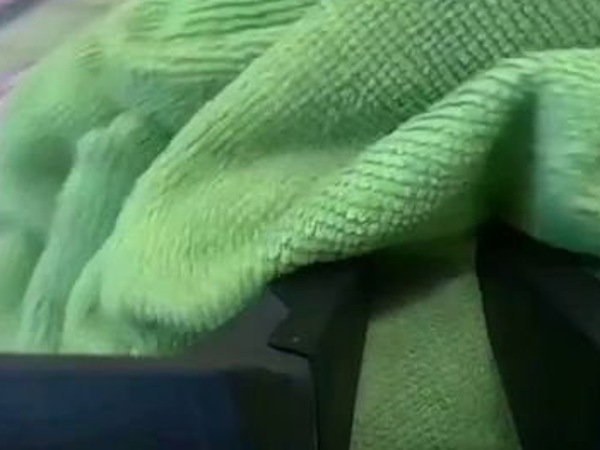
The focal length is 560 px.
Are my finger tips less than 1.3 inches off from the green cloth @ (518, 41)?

no

